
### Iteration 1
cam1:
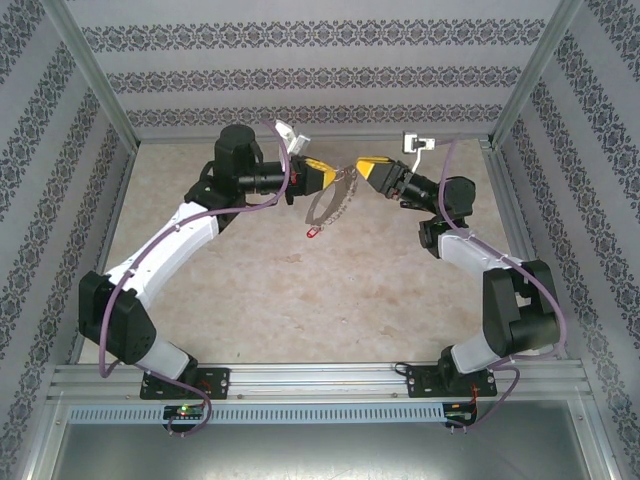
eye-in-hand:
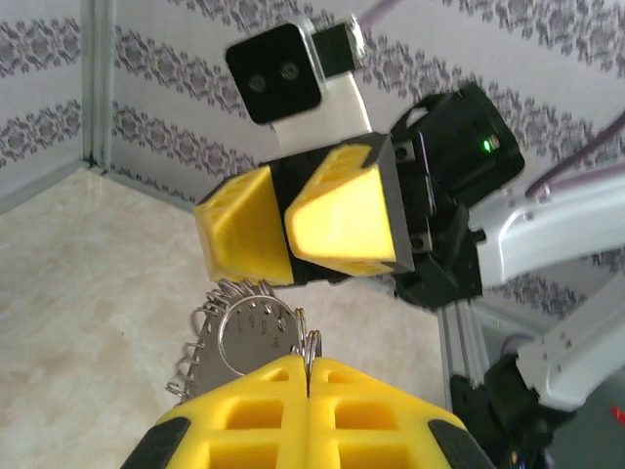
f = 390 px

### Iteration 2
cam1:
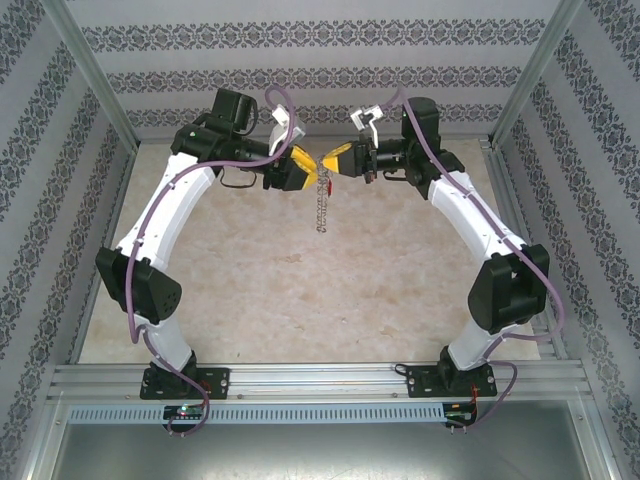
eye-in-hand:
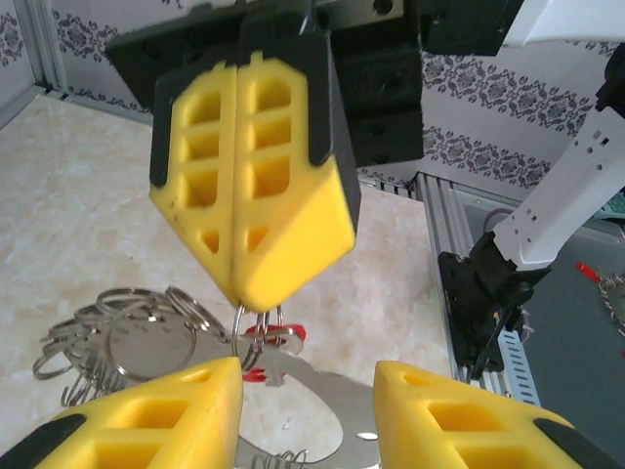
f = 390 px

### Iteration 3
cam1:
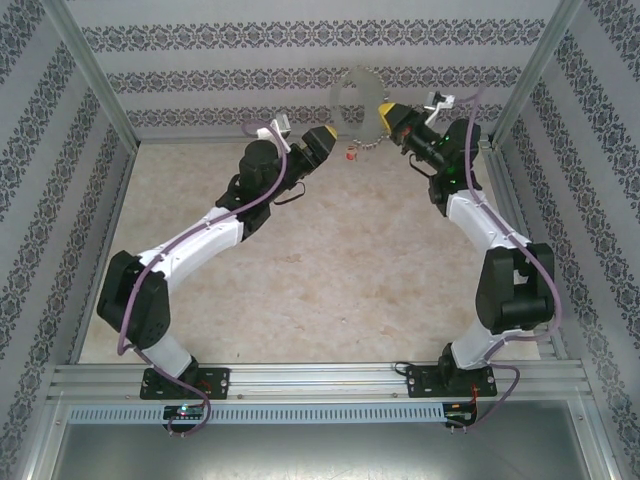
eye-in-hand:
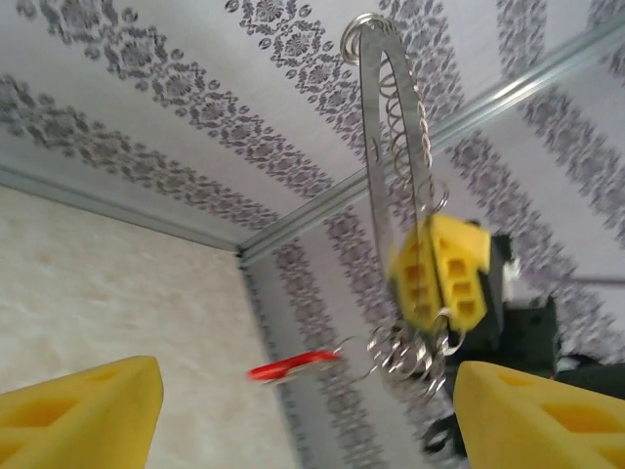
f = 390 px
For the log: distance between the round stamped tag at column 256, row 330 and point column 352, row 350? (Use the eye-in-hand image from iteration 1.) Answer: 47.9 cm
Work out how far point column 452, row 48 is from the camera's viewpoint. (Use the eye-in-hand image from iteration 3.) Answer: 54.7 cm
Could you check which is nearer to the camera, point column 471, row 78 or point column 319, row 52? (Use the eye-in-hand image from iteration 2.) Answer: Point column 319, row 52
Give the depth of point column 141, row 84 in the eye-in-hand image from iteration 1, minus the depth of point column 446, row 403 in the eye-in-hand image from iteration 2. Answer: 61.4 cm
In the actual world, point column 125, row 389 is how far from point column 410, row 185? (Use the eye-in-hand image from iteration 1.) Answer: 39.5 cm
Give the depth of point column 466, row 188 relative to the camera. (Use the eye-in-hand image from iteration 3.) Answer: 67.5 cm
